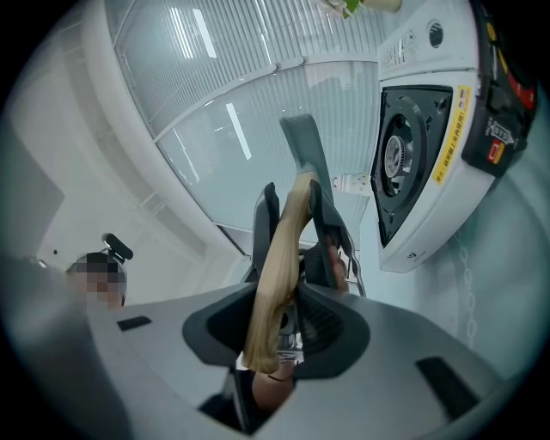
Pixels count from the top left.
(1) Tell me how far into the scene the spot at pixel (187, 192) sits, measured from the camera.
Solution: 1256 millimetres.
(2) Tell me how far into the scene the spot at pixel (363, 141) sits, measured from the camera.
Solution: 418 millimetres.
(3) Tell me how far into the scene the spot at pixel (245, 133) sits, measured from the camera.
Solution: 578 millimetres.
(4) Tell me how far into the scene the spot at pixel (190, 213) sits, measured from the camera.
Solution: 1712 millimetres.
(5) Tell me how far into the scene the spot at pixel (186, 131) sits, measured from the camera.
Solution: 662 millimetres.
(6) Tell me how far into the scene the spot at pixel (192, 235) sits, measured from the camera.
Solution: 2479 millimetres.
